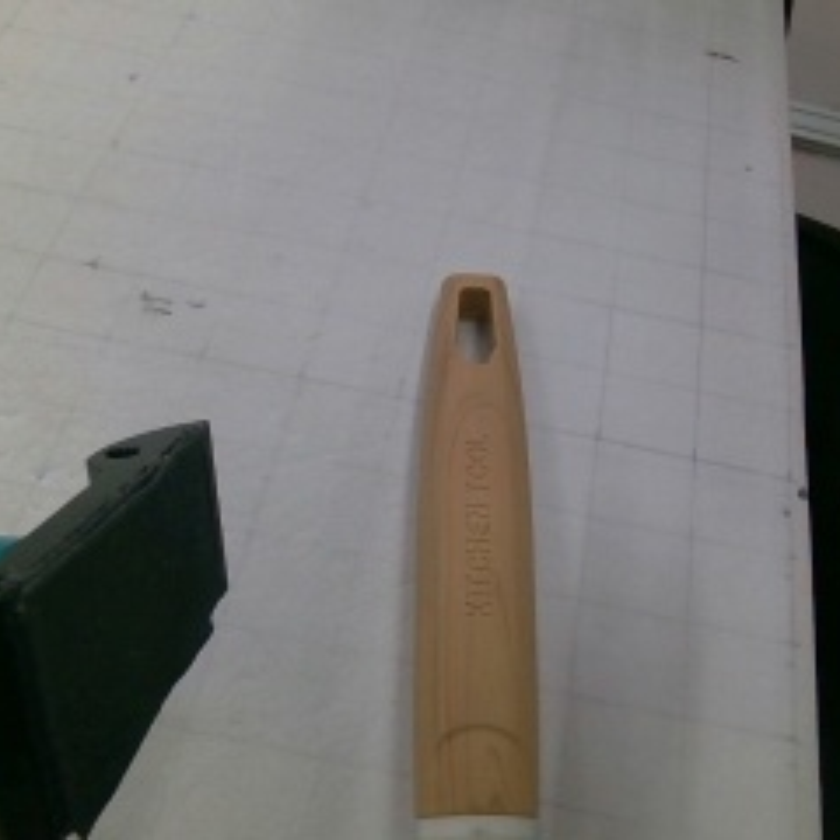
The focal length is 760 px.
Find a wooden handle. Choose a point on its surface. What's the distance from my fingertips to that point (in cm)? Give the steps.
Where the fingertips would meet: at (549, 462), depth ≈ 11.2 cm
Wooden handle: at (477, 579), depth ≈ 14.0 cm
Forward = object depth − fingertip depth = 14.0 − 11.2 = 2.8 cm
Right of the fingertips ≈ -1.1 cm
Down from the fingertips ≈ 2.3 cm
Distance = √(forward² + right² + down²) = √(2.8² + (-1.1)² + 2.3²) = 3.8 cm
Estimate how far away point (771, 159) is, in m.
0.23
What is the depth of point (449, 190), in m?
0.21
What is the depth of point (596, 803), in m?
0.14
